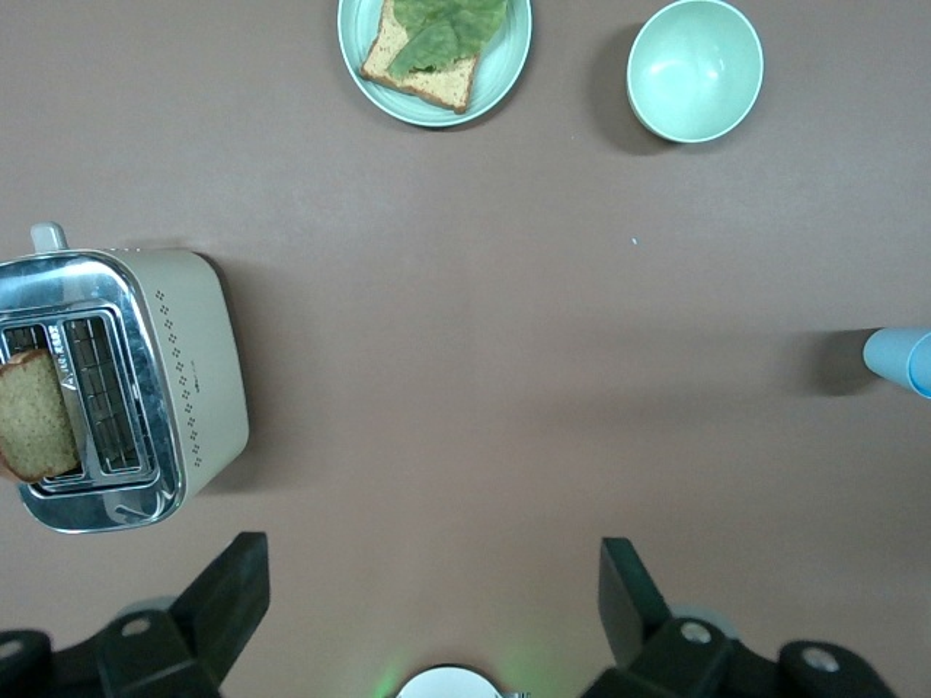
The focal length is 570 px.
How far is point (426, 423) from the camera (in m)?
0.67
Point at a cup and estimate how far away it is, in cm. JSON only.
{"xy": [896, 352], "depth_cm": 59.5}
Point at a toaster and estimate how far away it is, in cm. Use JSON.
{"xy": [134, 327], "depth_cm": 47.5}
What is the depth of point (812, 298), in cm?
64.5
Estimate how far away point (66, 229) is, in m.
0.63
